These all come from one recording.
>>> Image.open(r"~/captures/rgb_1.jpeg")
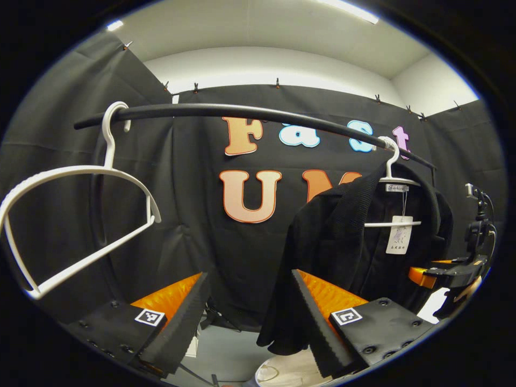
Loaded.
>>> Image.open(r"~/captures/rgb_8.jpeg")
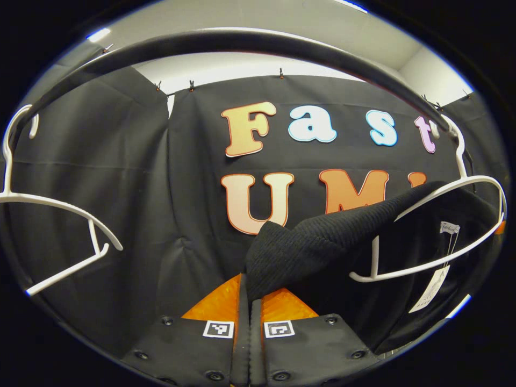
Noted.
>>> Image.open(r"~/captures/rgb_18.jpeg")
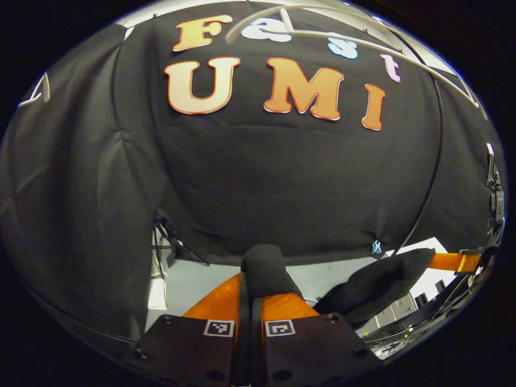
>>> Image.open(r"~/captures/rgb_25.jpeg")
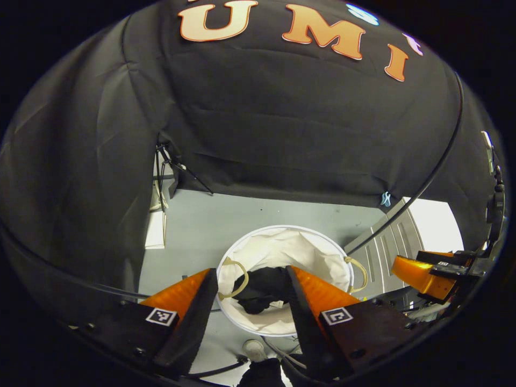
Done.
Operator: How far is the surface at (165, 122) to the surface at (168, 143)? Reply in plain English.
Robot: The surface at (165, 122) and the surface at (168, 143) are 142 mm apart.
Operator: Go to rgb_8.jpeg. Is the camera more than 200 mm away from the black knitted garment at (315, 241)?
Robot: no
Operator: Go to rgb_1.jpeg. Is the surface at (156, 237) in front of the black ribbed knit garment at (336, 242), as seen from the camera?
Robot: no
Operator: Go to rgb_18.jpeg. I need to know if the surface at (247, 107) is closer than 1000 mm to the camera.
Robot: yes
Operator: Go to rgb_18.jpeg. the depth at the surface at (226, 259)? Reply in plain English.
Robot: The surface at (226, 259) sits 1101 mm from the camera.
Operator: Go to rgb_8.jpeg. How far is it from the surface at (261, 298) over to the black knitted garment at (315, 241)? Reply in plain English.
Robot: distance from the surface at (261, 298) to the black knitted garment at (315, 241) is roughly 62 mm
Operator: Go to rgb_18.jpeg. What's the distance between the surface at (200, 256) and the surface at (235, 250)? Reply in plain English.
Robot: Measured point to point, the surface at (200, 256) and the surface at (235, 250) are 252 mm apart.
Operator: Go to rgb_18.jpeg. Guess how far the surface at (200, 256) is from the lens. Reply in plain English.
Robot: The camera is separated from the surface at (200, 256) by 1081 mm.
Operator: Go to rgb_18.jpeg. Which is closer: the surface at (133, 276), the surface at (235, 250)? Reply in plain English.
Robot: When the surface at (133, 276) and the surface at (235, 250) are compared by distance to the camera, the closer is the surface at (133, 276).
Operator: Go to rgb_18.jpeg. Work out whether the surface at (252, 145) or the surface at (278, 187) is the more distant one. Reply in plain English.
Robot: Given the surface at (252, 145) and the surface at (278, 187), the farther one from the lens is the surface at (278, 187).
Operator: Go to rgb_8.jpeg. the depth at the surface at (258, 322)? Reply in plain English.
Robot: From the lens, the surface at (258, 322) is about 66 mm away.
